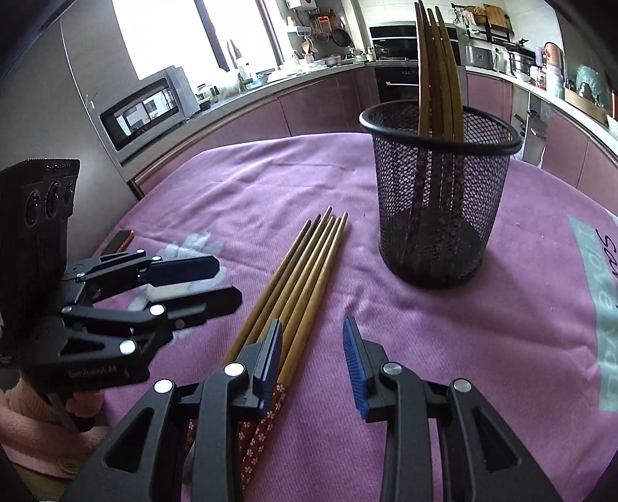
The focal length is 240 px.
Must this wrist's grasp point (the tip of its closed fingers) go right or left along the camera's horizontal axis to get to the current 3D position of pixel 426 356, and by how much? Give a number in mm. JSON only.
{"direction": "right", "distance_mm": 61}

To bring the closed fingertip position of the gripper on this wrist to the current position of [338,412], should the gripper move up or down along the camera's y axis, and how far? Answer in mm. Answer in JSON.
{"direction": "down", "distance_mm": 37}

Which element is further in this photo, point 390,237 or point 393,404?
point 390,237

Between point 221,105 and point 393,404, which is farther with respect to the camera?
point 221,105

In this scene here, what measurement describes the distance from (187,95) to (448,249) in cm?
100.7

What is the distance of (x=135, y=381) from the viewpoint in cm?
6.7

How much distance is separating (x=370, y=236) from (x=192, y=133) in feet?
2.246

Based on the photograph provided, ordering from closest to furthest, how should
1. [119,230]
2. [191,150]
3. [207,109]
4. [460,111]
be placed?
[460,111] → [119,230] → [191,150] → [207,109]

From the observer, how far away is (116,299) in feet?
0.698

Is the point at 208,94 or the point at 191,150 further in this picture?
the point at 208,94

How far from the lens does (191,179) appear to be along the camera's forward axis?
373 millimetres

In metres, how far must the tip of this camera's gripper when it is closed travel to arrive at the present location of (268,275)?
0.065

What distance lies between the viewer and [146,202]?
1.199 feet

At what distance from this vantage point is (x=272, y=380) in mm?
82

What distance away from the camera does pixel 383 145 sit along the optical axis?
9.4 centimetres

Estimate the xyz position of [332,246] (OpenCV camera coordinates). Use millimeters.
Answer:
(16, -16, 173)

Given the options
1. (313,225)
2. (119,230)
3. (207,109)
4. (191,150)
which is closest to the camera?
(313,225)

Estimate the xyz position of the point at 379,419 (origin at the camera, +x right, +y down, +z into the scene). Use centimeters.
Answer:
(2.3, 5.1, 6.6)

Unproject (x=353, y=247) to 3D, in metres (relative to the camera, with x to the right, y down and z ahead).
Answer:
(0.032, -0.015, 0.174)

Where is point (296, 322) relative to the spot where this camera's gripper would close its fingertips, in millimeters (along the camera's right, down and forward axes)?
(-9, -3, 11)

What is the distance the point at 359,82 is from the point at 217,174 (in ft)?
6.349

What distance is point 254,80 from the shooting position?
1.190m

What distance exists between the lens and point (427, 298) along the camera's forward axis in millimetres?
131

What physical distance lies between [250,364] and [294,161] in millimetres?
274

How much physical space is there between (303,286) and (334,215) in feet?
0.258

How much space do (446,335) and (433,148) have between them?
3.81 inches

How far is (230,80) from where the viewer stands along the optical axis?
1.055 m
